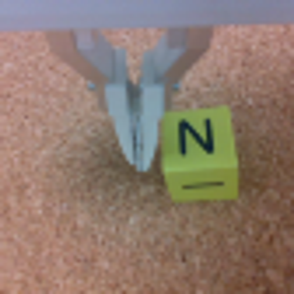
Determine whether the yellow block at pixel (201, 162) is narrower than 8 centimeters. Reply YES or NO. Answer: YES
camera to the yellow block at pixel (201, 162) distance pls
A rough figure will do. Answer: 17 centimeters or so.
